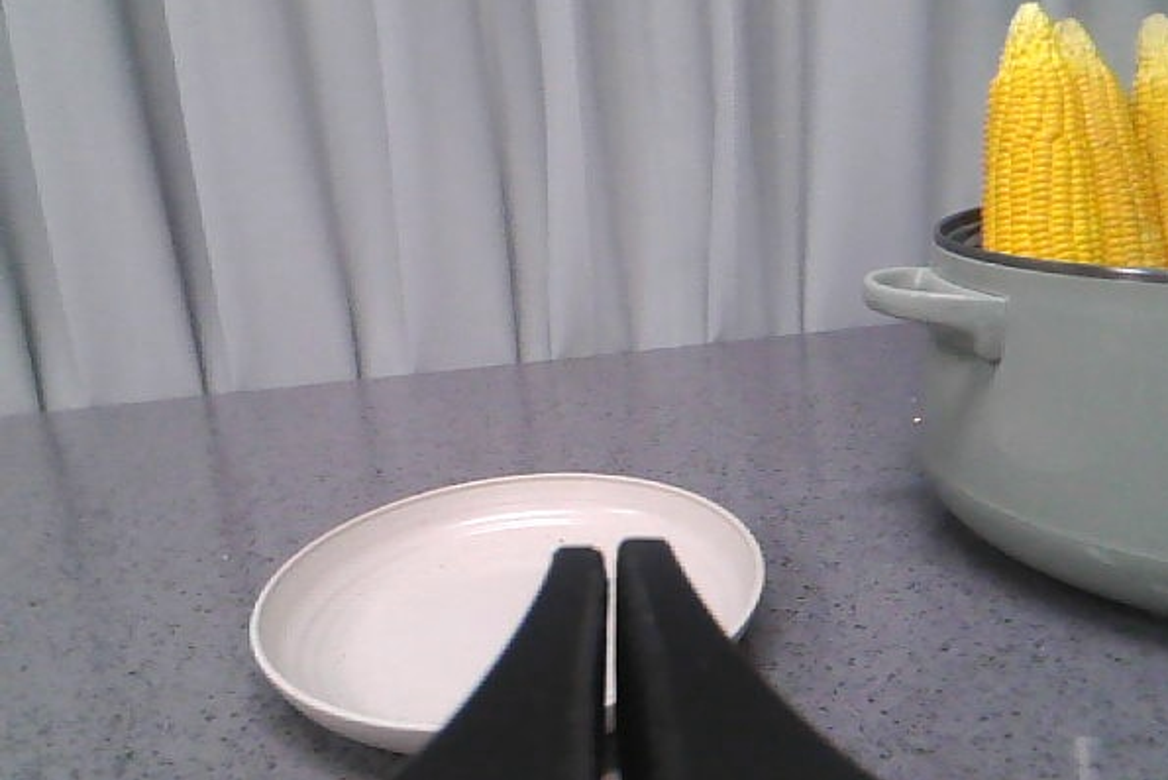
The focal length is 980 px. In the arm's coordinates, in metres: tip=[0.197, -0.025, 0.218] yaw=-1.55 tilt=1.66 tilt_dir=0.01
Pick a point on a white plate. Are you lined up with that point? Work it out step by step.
White plate: at (377, 629)
Spot straight below the gripper: below the image
Error right in the image ~ -0.099 m
Error up in the image ~ 0.239 m
Image right, in the arm's axes = (cos(yaw), sin(yaw)) = (cos(-1.55), sin(-1.55)) = (0.021, -1.000)
Image up, in the arm's axes = (-sin(yaw), cos(yaw)) = (1.000, 0.021)
Move = error right * image right + error up * image up = -0.099 * (0.021, -1.000) + 0.239 * (1.000, 0.021) = (0.237, 0.104) m
New position = tip + move = (0.197, -0.025) + (0.237, 0.104) = (0.434, 0.079) m
Distance to move = sqrt(0.237**2 + 0.104**2) = 0.259 m
Lined up (within 0.02 m)? 0.259 >= 0.02, so no
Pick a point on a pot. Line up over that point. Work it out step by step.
Pot: at (1092, 390)
Spot straight below the gripper: below the image
Error right in the image ~ 0.167 m
Error up in the image ~ 0.214 m
Image right, in the arm's axes = (cos(yaw), sin(yaw)) = (cos(-1.55), sin(-1.55)) = (0.021, -1.000)
Image up, in the arm's axes = (-sin(yaw), cos(yaw)) = (1.000, 0.021)
Move = error right * image right + error up * image up = 0.167 * (0.021, -1.000) + 0.214 * (1.000, 0.021) = (0.218, -0.163) m
New position = tip + move = (0.197, -0.025) + (0.218, -0.163) = (0.415, -0.188) m
Distance to move = sqrt(0.218**2 + (-0.163)**2) = 0.272 m
Lined up already (within 0.02 m)? 0.272 >= 0.02, so no
